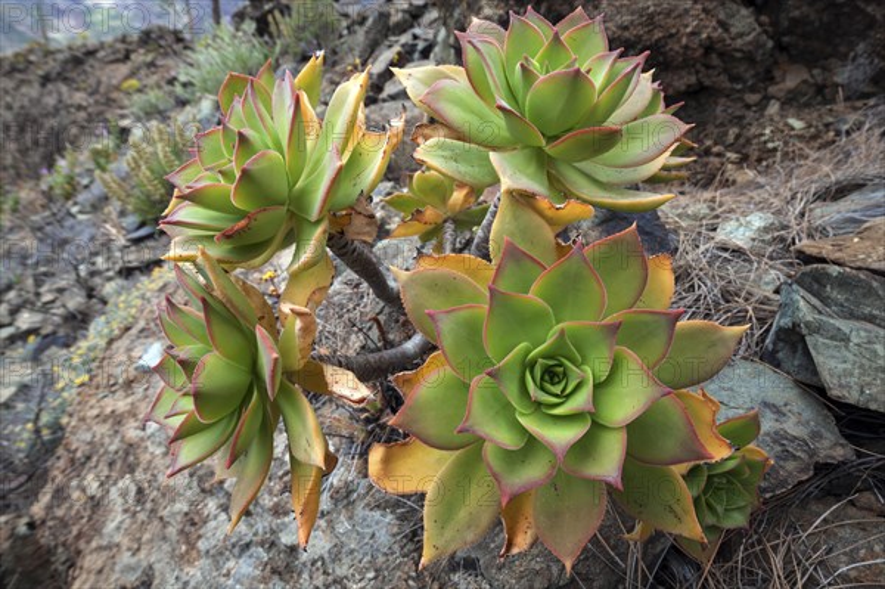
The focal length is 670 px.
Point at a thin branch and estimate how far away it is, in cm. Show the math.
Pixel: (381, 359)
Opposite edges: (314, 359), (429, 347)
Span in pixels = √((429 − 314)² + (359 − 347)²) = 116 px
True span ≈ 7.8 cm
Distance from the camera = focal length × true span / span in pixels = 670 × 7.8 / 116 = 45.1 cm
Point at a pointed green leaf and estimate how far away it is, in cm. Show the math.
Pixel: (602, 191)
Opposite edges: (550, 174), (660, 205)
Span in pixels = √((660 − 550)² + (205 − 174)²) = 114 px
True span ≈ 6.8 cm
Distance from the camera = focal length × true span / span in pixels = 670 × 6.8 / 114 = 40.0 cm
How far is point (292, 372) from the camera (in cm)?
38.1
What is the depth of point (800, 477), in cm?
46.5
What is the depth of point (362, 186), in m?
0.40
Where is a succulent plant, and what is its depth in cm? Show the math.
Pixel: (550, 394)
Opposite edges: (382, 486), (742, 329)
Span in pixels = √((742 − 382)² + (486 − 329)²) = 393 px
True span ≈ 20.3 cm
Distance from the camera = focal length × true span / span in pixels = 670 × 20.3 / 393 = 34.6 cm
